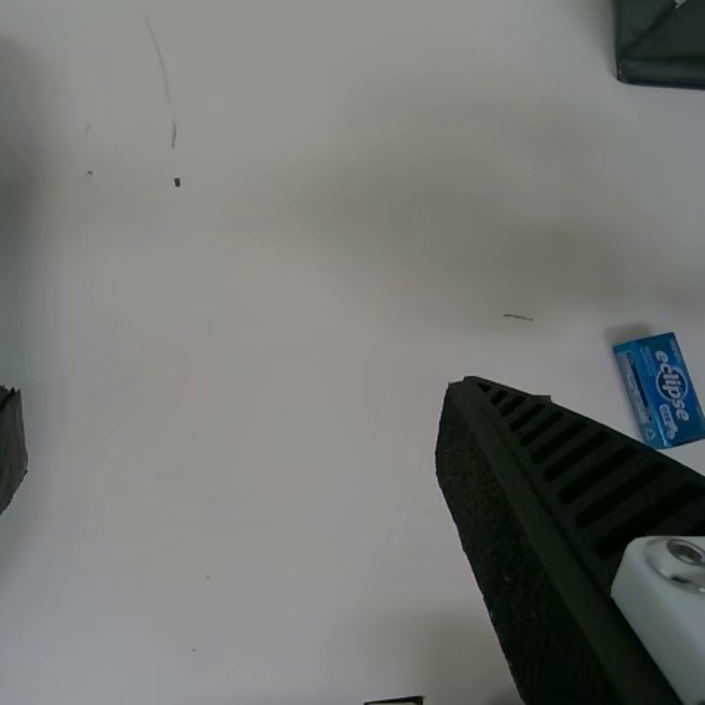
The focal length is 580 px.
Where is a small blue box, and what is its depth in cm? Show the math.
Position in the image: (663, 397)
Opposite edges: (643, 339), (679, 443)
Span in the image = sqrt((679 - 643)^2 + (443 - 339)^2) = 110 px
True span: about 7.3 cm
Distance = focal length * true span / span in the image = 580 * 7.3 / 110 = 38.5 cm
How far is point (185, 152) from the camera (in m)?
0.40
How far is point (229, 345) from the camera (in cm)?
37.5
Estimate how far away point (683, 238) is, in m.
0.44
